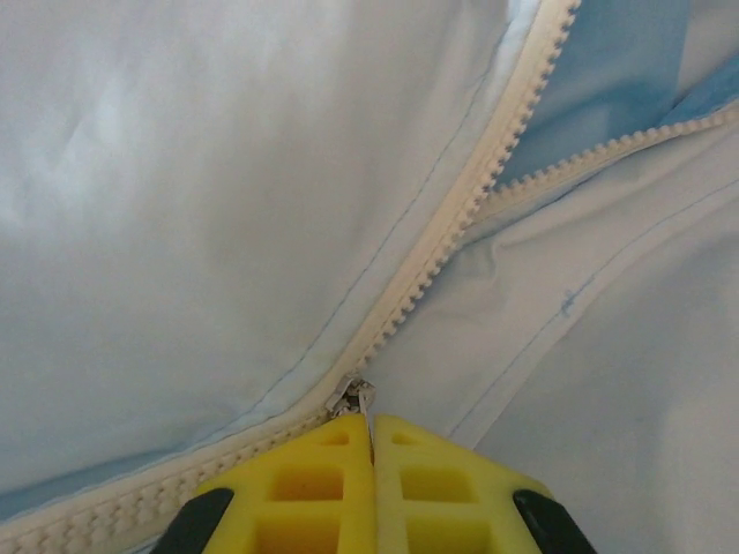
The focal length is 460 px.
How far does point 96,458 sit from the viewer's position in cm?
11.5

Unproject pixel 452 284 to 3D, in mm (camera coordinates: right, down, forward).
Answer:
(28, 2, 148)

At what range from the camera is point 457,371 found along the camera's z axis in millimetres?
143

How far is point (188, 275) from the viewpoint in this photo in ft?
0.386

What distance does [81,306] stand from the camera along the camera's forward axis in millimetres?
114

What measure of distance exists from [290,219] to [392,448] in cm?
6.9

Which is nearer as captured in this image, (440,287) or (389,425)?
(389,425)

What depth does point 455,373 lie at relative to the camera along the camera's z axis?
0.143 metres

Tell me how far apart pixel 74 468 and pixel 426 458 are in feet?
0.314

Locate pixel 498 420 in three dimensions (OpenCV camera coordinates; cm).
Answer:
(4.2, 4.6, 14.4)

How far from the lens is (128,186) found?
0.370 feet

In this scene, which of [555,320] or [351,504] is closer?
[351,504]

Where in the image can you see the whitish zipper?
(140,498)

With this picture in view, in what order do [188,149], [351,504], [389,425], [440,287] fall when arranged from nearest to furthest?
[351,504] < [389,425] < [188,149] < [440,287]

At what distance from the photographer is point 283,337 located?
0.406 feet

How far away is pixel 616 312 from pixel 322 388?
0.351 feet

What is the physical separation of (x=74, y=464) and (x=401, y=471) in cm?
9.3

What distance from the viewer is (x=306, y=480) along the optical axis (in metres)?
0.073
